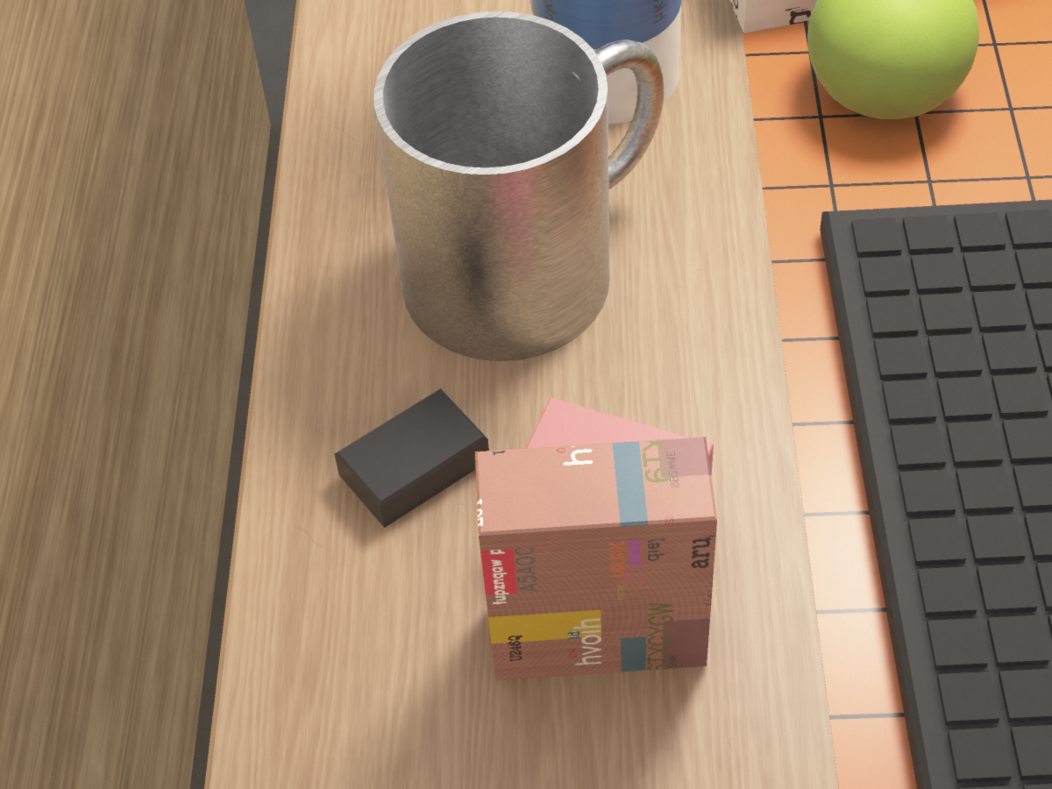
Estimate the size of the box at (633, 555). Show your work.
True span: about 6.8 cm
Edge pixels: (482, 566), (715, 550)
Apparent span = sqrt((715 - 482)^2 + (566 - 550)^2) = 234 px
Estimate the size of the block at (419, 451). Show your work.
True span: about 4.7 cm
Edge pixels: (355, 493), (470, 419)
Apparent span = sqrt((470 - 355)^2 + (493 - 419)^2) = 137 px
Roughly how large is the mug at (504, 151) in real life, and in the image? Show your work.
True span: about 12.4 cm
Edge pixels: (454, 351), (539, 17)
Apparent span = sqrt((539 - 454)^2 + (351 - 17)^2) = 345 px
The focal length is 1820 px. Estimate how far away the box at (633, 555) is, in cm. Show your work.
Depth = focal length * true span / apparent span = 1820 * 6.8 / 234 = 52.9 cm
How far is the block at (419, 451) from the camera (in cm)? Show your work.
Depth = focal length * true span / apparent span = 1820 * 4.7 / 137 = 62.4 cm
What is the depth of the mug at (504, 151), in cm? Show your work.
Depth = focal length * true span / apparent span = 1820 * 12.4 / 345 = 65.4 cm
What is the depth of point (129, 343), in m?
1.412
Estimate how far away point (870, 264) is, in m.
0.664
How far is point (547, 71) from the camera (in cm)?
64.8
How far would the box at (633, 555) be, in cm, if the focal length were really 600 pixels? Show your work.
Depth = focal length * true span / apparent span = 600 * 6.8 / 234 = 17.4 cm
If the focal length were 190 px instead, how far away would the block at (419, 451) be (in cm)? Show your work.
Depth = focal length * true span / apparent span = 190 * 4.7 / 137 = 6.5 cm
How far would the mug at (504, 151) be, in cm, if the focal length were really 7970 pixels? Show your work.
Depth = focal length * true span / apparent span = 7970 * 12.4 / 345 = 286.5 cm
